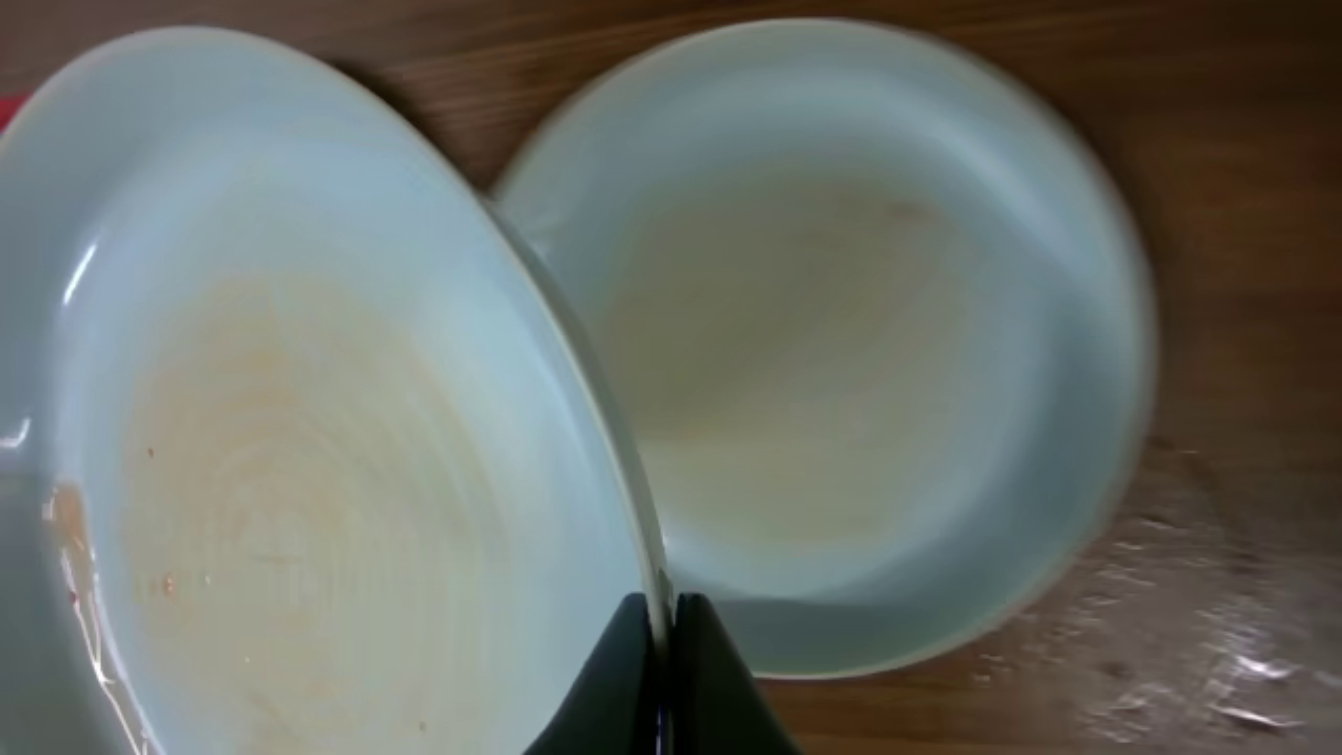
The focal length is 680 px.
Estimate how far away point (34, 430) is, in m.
0.14
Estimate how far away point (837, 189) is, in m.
0.20
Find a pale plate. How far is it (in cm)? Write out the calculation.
Position in the image: (827, 229)
Edge pixels: (634, 427), (1117, 203)
Size in the image = √((1117 − 634)² + (427 − 203)²) = 532 px
True size ≈ 15.3 cm
Distance = focal length × true size / size in the image = 680 × 15.3 / 532 = 19.6 cm
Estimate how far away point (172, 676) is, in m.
0.14
